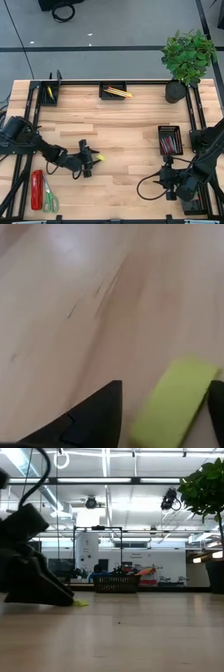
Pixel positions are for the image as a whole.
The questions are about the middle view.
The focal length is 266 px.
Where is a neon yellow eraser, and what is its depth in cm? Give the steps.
Position in the image: (174, 408)
Endpoints: (150, 393), (196, 418)
Size in pixels = sqrt((196 - 150)^2 + (418 - 393)^2) = 52 px
True size ≈ 2.1 cm
Distance from the camera = focal length * true size / size in pixels = 266 * 2.1 / 52 = 10.7 cm
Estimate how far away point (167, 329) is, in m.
0.135
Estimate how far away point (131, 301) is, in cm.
15.3
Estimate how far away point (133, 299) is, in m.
0.154
